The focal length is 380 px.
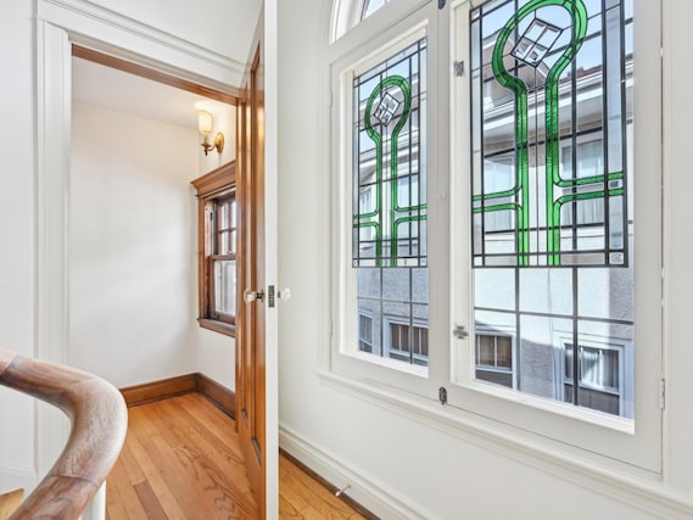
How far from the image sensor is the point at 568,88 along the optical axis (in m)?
1.11

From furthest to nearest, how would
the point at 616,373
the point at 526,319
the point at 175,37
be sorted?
the point at 175,37
the point at 526,319
the point at 616,373

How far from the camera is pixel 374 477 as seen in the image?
1644mm

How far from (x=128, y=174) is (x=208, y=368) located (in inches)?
65.1

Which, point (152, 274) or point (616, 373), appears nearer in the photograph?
point (616, 373)

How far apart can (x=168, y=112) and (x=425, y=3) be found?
92.1 inches

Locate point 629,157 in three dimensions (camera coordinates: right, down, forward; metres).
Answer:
(0.76, -0.27, 1.00)

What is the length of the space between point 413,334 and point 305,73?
1.49 meters

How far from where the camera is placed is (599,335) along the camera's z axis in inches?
41.8

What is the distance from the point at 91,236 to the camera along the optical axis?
2.91m

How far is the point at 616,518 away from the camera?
0.99 meters

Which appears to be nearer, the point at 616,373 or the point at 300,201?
the point at 616,373

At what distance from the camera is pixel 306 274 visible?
2052 millimetres

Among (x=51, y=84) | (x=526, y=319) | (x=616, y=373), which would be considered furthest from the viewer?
(x=51, y=84)

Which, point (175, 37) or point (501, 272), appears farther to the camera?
point (175, 37)

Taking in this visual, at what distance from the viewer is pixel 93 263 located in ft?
9.57

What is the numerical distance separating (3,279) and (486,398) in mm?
1832

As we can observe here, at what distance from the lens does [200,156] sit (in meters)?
3.36

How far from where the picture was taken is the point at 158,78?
202 cm

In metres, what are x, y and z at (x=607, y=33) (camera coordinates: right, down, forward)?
(0.73, -0.63, 1.04)

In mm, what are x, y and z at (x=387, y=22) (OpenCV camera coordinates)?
(175, -992, 1592)

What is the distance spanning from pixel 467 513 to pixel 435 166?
1.24m

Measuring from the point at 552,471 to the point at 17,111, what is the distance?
2281 mm
